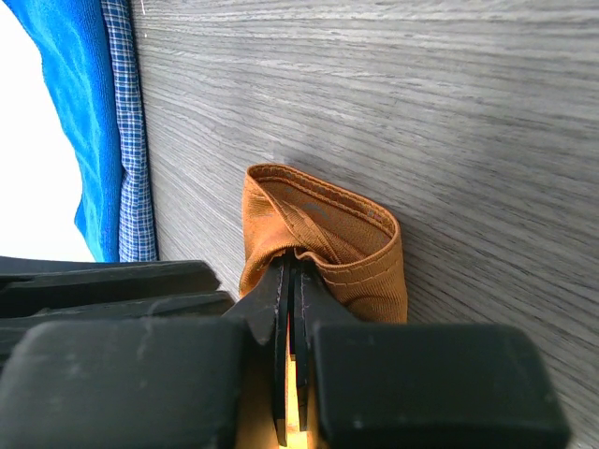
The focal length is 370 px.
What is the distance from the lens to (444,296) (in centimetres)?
10.8

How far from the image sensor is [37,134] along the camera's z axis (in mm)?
498

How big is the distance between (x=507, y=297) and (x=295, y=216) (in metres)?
0.065

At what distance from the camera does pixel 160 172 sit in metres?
0.292

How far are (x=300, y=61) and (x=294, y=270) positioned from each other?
0.252 ft

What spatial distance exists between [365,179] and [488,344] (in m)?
0.093

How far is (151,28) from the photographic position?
0.242m

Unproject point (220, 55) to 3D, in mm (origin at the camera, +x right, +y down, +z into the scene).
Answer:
(-40, -83, 180)

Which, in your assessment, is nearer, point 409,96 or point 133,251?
point 409,96

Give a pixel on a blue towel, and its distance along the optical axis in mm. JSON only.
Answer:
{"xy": [70, 94], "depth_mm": 340}

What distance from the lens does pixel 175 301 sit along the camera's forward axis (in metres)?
0.128

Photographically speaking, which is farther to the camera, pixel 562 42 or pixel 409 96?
pixel 409 96

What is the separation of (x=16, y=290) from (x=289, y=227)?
91mm

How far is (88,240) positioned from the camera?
423 millimetres

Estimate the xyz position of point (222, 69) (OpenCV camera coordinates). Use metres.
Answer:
(-0.039, -0.077, 0.181)

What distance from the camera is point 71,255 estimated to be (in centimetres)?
60.6

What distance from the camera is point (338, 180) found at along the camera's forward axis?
133 mm

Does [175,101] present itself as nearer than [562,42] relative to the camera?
No
